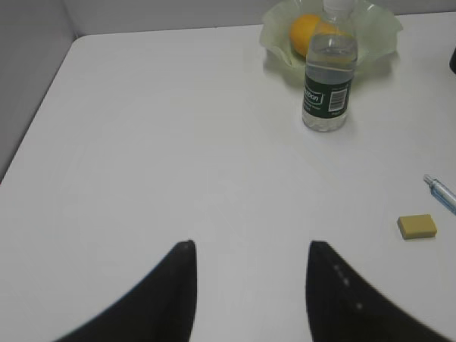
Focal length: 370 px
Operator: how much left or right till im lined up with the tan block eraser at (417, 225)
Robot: 174 millimeters right
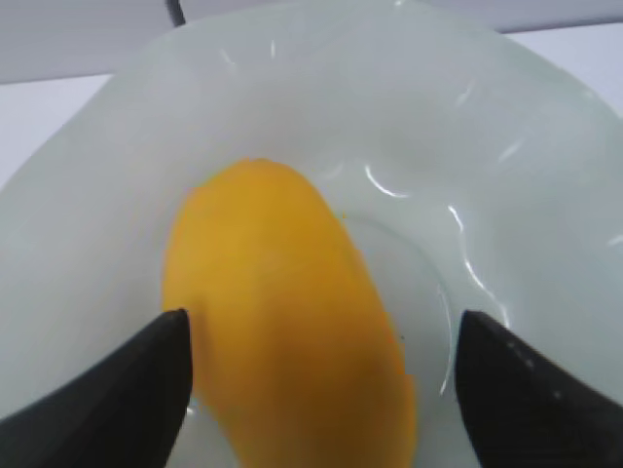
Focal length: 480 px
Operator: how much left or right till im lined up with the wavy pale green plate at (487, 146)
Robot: 57 millimeters right
